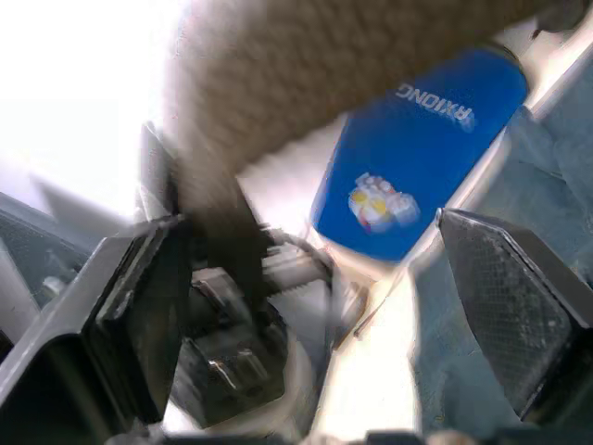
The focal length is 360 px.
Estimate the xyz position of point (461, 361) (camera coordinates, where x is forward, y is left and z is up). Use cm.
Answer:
(36.6, -16.9, -14.4)

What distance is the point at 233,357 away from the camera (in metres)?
0.13

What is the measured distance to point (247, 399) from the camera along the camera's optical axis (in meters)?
0.14

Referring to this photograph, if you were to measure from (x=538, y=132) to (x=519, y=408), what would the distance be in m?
0.43

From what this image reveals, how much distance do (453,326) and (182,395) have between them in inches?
14.22

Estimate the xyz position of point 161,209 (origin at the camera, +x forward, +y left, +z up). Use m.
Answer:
(0.102, 0.038, 0.003)

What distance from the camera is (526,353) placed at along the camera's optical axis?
0.07 meters

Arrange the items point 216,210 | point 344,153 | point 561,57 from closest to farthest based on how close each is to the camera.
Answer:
point 216,210 → point 561,57 → point 344,153

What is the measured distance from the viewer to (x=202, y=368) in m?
0.13

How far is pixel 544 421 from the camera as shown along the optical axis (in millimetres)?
67

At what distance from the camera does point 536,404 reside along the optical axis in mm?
67

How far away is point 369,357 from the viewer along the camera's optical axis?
27.23 inches

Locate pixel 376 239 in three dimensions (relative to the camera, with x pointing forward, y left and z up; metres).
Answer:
(0.684, -0.152, -0.038)

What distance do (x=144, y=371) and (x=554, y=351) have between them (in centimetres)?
7.1

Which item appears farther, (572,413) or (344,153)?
(344,153)

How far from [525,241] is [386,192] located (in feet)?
1.83

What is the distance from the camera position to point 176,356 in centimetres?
8.3

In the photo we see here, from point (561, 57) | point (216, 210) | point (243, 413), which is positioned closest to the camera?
point (216, 210)

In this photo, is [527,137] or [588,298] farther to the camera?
[527,137]

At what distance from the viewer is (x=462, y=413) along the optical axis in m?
0.33

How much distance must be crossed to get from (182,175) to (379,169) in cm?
53.3

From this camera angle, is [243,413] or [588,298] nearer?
[588,298]

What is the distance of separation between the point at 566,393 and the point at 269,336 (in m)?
0.09
